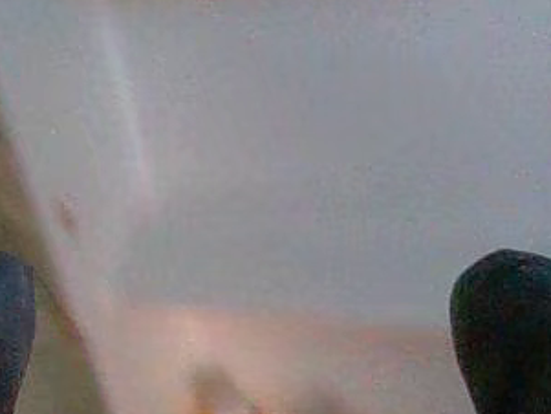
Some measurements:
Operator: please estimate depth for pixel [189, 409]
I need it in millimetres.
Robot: 523 millimetres
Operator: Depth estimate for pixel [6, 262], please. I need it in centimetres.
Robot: 9.4 centimetres
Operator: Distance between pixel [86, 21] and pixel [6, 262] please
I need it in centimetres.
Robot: 30.8 centimetres
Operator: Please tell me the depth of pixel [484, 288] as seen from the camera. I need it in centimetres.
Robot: 10.0 centimetres
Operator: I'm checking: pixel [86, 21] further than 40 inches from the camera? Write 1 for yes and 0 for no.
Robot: 0
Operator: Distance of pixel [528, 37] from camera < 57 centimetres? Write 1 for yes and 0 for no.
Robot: 1
